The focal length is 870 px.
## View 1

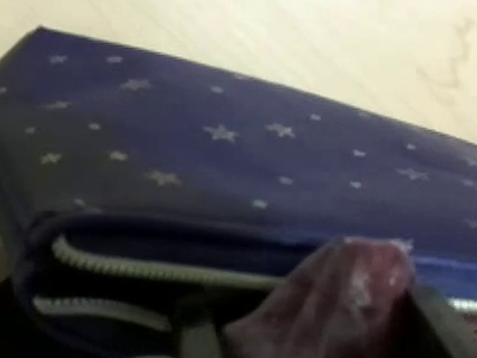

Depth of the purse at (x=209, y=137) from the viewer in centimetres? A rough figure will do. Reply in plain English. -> Roughly 21 cm from the viewpoint.
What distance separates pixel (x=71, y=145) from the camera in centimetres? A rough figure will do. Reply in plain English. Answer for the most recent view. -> About 19 cm from the camera.
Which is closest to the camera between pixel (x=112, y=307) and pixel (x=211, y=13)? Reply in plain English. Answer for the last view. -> Pixel (x=112, y=307) is nearer.
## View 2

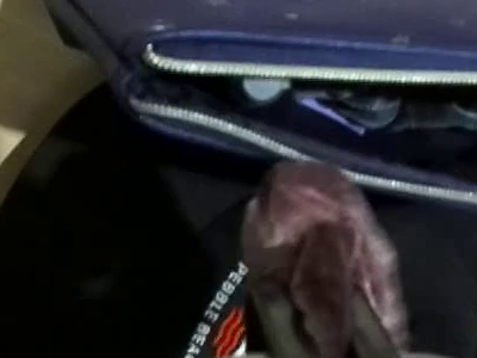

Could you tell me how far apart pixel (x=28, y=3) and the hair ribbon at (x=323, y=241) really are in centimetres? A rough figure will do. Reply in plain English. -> Around 20 cm.
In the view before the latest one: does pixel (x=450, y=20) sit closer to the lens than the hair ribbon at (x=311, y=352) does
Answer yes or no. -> No.
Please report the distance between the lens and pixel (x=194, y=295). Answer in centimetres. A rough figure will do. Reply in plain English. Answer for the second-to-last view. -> It's roughly 16 cm from the lens.
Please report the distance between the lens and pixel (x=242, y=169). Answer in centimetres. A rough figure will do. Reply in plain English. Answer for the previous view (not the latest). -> It's 20 cm away.
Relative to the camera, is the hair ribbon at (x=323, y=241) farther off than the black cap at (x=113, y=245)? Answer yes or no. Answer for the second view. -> No.
